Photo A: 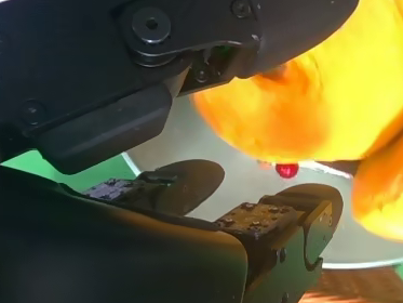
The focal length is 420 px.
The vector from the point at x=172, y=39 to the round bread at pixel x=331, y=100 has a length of 11.3 centimetres.
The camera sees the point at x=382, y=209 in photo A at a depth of 18.1 centimetres.
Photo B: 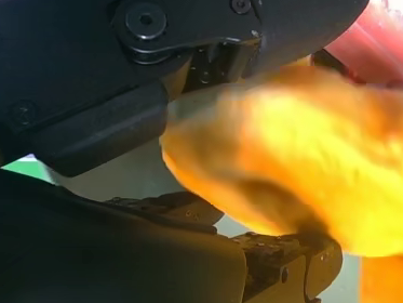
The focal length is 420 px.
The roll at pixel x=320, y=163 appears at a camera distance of 12.0 centimetres.
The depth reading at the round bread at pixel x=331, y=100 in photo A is 17.4 centimetres.
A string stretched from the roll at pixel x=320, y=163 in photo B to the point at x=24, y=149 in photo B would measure 7.9 centimetres.
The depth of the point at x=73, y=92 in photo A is 7.4 centimetres.
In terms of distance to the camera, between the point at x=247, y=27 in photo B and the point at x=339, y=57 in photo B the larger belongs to the point at x=339, y=57 in photo B.
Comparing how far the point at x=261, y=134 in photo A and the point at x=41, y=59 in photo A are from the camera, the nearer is the point at x=41, y=59 in photo A.
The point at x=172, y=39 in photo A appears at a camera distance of 8.0 centimetres.
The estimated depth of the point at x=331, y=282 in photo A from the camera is 27.7 centimetres.
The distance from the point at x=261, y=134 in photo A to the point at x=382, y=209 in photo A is 6.4 centimetres.
